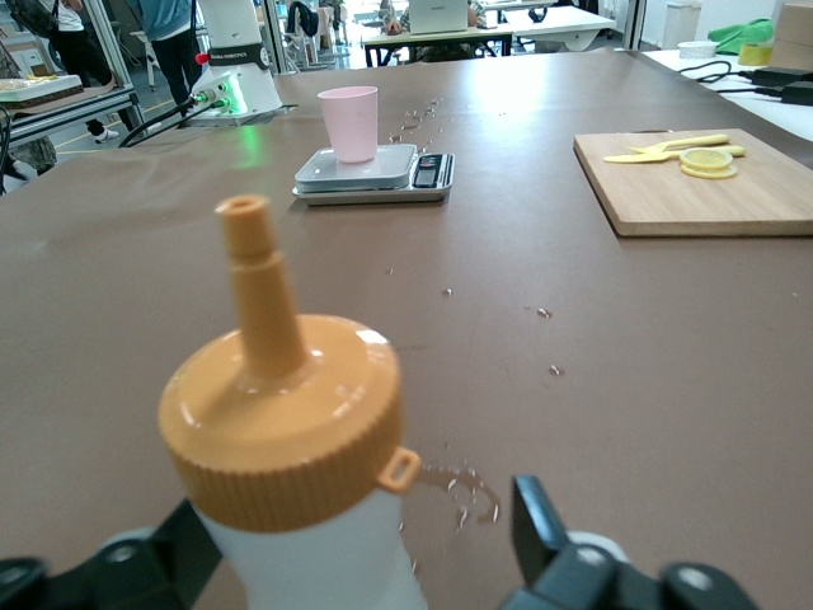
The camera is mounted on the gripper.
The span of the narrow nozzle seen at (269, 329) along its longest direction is 36 millimeters.
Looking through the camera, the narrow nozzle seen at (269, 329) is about 96 millimeters away.
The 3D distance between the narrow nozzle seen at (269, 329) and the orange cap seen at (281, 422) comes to 18 millimeters.
